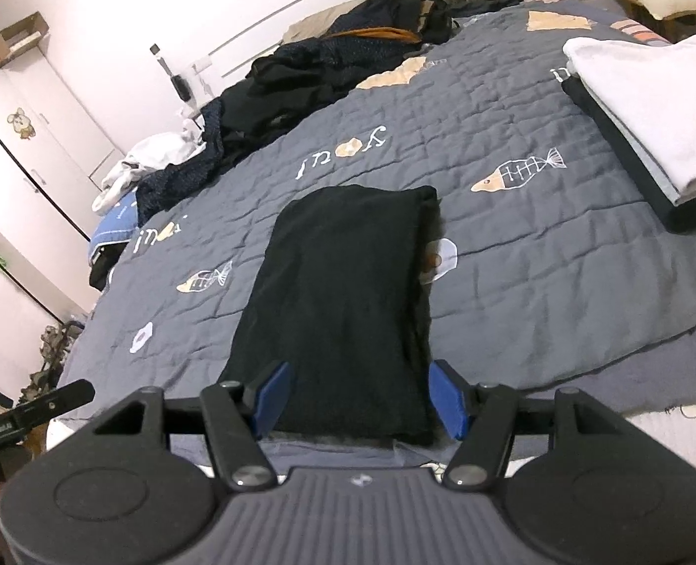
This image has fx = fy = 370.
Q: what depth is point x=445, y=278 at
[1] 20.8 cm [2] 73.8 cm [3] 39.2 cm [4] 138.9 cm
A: [3]
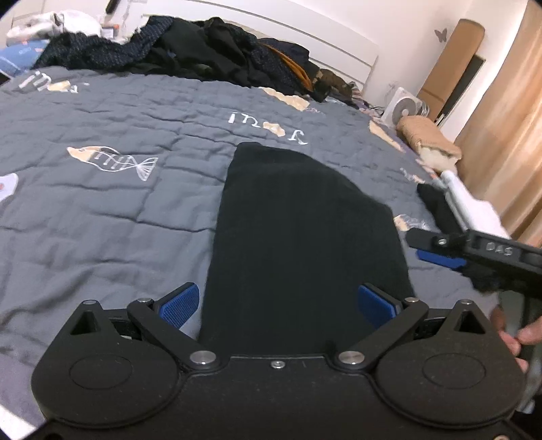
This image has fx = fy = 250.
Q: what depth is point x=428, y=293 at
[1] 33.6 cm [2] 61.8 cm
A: [1]
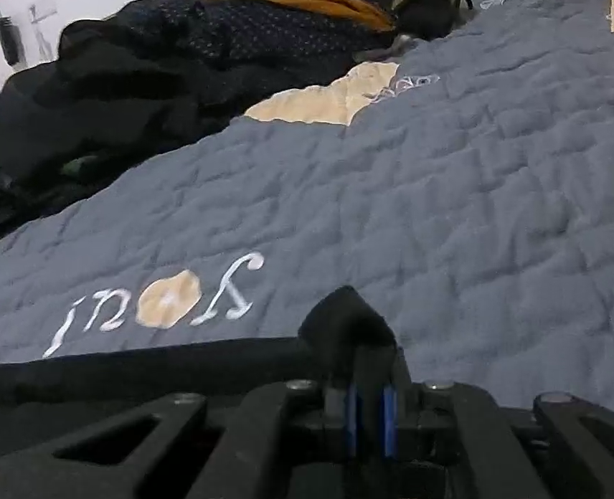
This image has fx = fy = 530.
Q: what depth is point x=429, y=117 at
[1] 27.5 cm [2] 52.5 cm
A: [2]
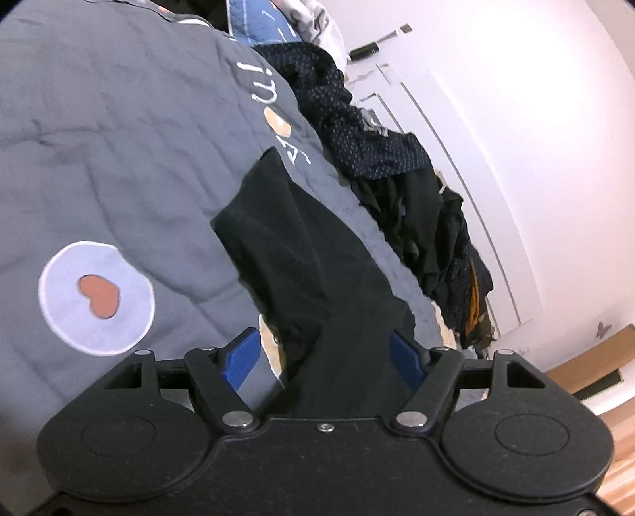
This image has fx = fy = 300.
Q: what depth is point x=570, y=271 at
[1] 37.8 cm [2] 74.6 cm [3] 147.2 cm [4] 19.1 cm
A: [3]
